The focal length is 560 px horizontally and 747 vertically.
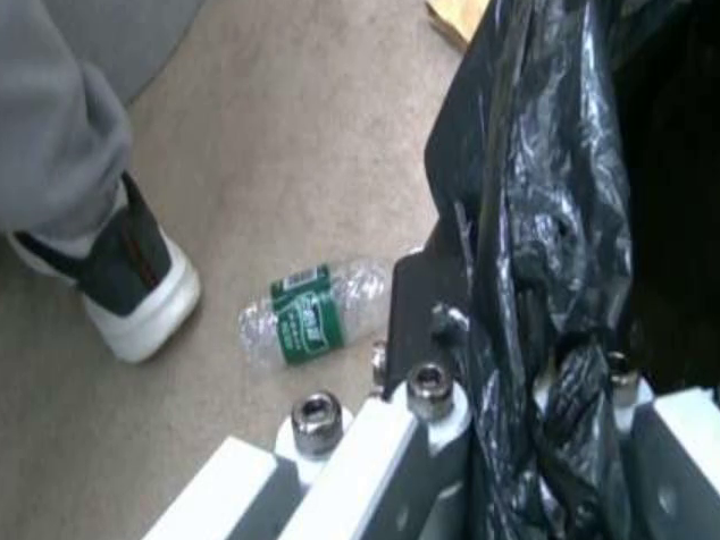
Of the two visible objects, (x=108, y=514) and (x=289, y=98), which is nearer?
(x=108, y=514)

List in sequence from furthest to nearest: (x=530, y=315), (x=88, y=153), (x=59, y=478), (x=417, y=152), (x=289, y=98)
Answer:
1. (x=289, y=98)
2. (x=417, y=152)
3. (x=59, y=478)
4. (x=88, y=153)
5. (x=530, y=315)

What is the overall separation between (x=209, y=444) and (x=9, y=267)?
1.034 ft

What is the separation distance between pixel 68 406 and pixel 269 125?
31.0cm

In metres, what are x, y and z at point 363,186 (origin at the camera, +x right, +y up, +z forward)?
(0.005, 0.069, 0.601)

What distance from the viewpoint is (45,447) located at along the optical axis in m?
0.543

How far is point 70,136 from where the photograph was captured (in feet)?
1.469

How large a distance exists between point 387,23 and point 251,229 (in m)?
0.280

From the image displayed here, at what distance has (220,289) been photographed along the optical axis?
58.0 cm

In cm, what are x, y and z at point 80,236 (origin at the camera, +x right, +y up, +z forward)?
(-23.7, 2.2, 48.8)

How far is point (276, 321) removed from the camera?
0.488 m

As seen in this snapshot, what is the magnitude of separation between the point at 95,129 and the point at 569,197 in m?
0.464

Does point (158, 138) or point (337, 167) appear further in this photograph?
point (158, 138)

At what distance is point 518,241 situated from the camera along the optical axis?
102 millimetres

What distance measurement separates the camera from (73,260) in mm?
500

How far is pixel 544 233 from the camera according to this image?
0.331 ft

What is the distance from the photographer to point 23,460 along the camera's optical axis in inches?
21.34

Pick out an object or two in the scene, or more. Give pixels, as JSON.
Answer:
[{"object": "clear green-labelled bottle", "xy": [312, 322]}]
